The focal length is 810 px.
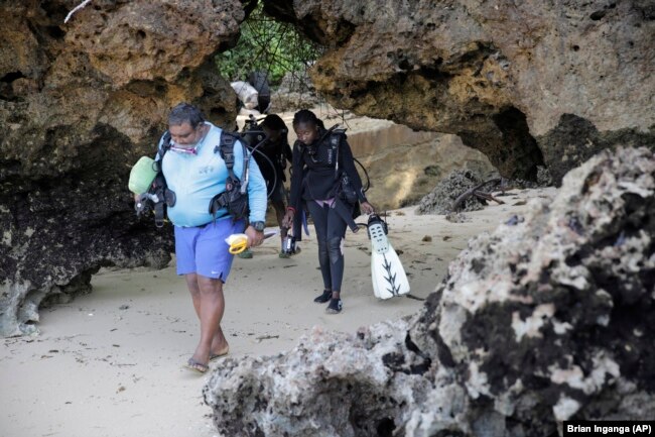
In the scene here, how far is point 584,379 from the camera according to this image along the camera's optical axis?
8.89ft

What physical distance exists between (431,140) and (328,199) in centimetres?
818

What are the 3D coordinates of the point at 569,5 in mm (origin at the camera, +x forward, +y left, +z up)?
(5262, -1571, 1378)

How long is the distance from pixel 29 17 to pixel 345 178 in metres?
2.64

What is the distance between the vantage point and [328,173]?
6.54 metres

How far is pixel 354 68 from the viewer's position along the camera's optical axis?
619cm

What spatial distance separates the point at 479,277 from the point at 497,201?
26.4 feet

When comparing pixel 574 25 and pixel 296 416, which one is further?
pixel 574 25

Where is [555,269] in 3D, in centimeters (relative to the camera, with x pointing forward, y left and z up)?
(283, -80, -18)

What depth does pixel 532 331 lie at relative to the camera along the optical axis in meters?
2.76

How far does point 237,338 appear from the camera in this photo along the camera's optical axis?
19.3 feet

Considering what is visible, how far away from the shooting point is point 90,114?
629 centimetres

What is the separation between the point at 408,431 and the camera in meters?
3.01

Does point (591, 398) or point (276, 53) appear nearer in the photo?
point (591, 398)

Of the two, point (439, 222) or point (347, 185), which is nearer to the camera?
point (347, 185)

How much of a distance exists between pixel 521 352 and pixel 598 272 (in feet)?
1.28

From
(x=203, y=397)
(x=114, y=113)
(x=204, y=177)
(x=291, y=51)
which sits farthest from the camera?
(x=291, y=51)

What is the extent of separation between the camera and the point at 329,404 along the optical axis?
11.6 feet

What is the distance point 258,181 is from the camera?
522 centimetres

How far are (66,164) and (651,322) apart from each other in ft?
16.1

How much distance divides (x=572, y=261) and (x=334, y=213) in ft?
12.4

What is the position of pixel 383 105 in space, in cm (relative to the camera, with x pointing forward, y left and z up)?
(668, -46, 93)

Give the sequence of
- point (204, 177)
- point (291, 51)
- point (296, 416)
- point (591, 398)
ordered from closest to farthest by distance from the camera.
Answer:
point (591, 398)
point (296, 416)
point (204, 177)
point (291, 51)
